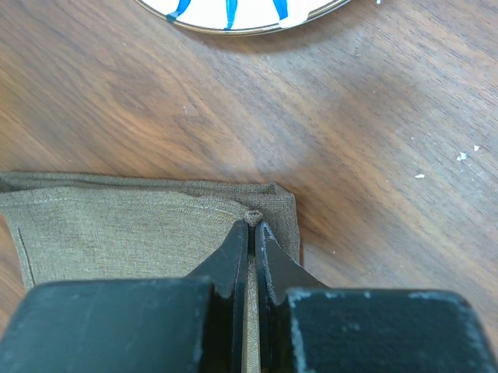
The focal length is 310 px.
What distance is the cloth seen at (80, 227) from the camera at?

22.1 cm

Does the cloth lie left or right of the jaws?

Left

